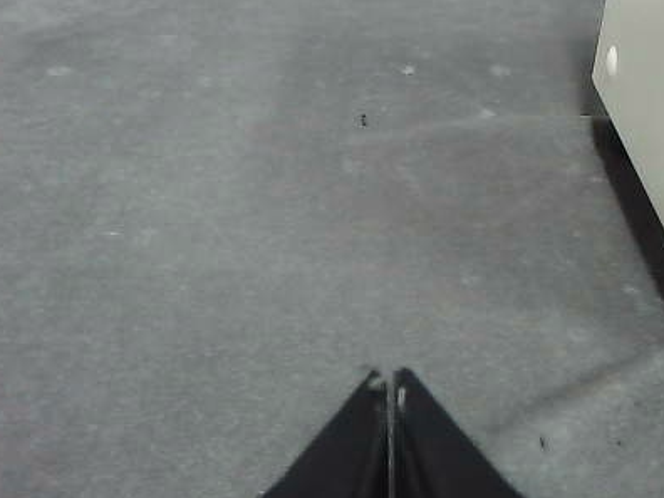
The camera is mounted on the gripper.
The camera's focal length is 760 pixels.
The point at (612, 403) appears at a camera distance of 267 mm.
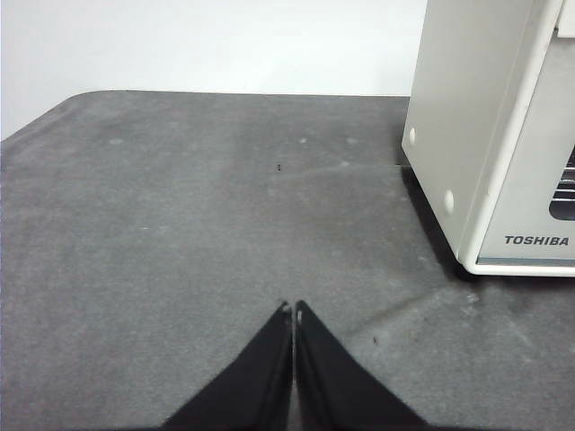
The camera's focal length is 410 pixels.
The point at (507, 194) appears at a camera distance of 239 mm.
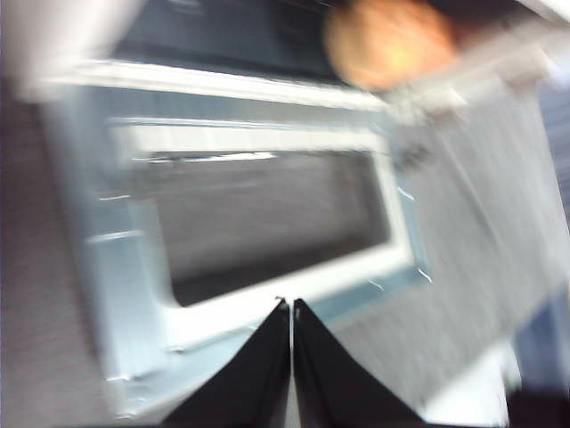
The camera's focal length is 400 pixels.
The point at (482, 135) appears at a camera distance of 630 mm.
